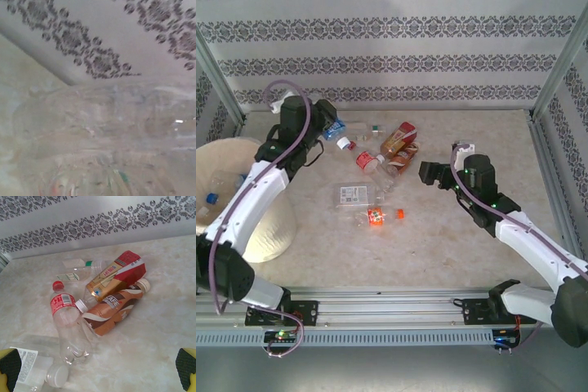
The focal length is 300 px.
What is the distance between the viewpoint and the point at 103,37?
1.503 ft

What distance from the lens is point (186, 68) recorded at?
0.44 m

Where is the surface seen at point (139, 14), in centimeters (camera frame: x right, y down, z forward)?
(5.6, -11.2, 41.4)

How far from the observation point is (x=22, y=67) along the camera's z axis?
19.39 inches

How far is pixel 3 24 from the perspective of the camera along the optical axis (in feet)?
1.64

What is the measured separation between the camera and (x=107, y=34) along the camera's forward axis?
452mm

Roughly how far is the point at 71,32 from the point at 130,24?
0.311 ft

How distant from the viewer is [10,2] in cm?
47.2

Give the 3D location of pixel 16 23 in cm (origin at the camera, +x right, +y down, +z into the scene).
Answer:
(-12.0, -11.1, 49.3)

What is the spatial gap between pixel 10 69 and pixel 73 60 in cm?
9.6

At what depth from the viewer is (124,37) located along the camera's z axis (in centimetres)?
44.6

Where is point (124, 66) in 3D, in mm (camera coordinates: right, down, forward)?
(43, -49, 479)

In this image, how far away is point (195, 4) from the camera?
0.38 metres

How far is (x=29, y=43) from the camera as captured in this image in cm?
51.0

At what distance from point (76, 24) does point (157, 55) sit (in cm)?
12.5
